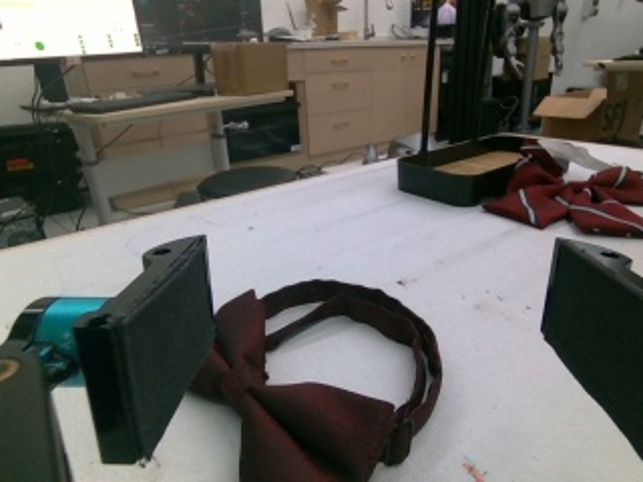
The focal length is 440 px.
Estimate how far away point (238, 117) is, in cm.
257.6
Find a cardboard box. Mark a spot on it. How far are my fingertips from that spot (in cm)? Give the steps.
Where the fingertips would meet: at (373, 269), depth ≈ 11.4 cm
Cardboard box: at (252, 65), depth ≈ 159.4 cm
Ahead = object depth − fingertip depth = 159.4 − 11.4 = 148.0 cm
Right of the fingertips ≈ -31.7 cm
Down from the fingertips ≈ -65.2 cm
Straight-line distance = √(ahead² + right² + down²) = √(148.0² + (-31.7)² + (-65.2)²) = 164.8 cm
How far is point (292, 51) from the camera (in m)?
2.675
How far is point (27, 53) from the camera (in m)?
1.350
